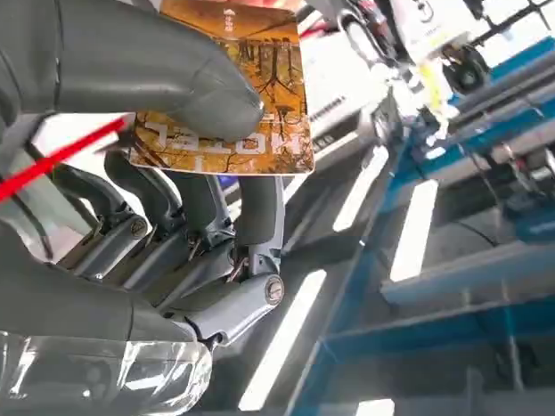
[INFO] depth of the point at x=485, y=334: 205.1 cm
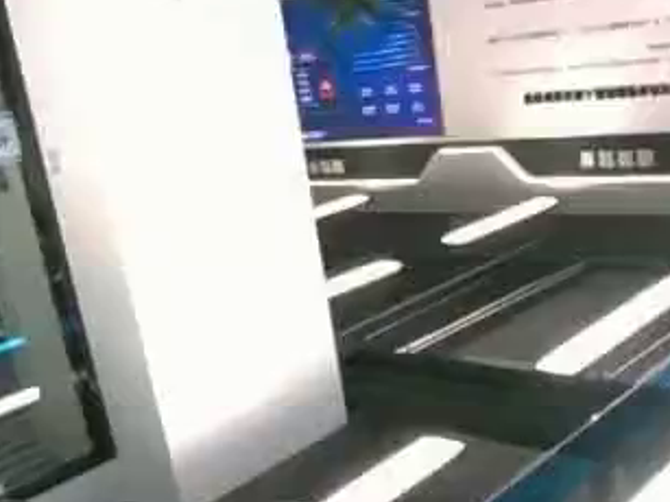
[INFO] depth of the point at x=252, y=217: 375.1 cm
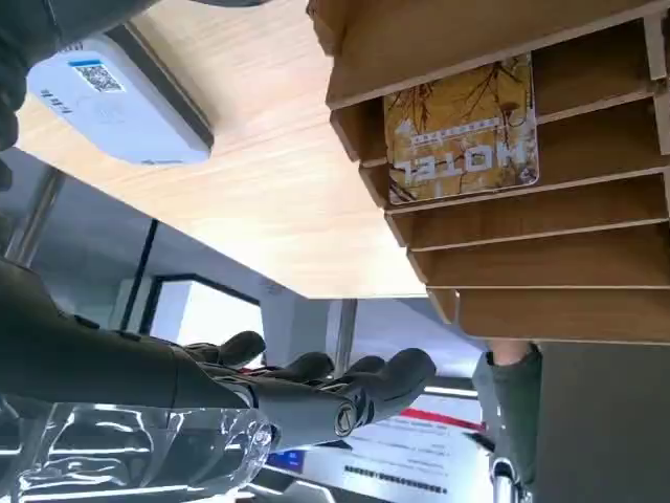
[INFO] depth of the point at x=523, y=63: 14.4 cm
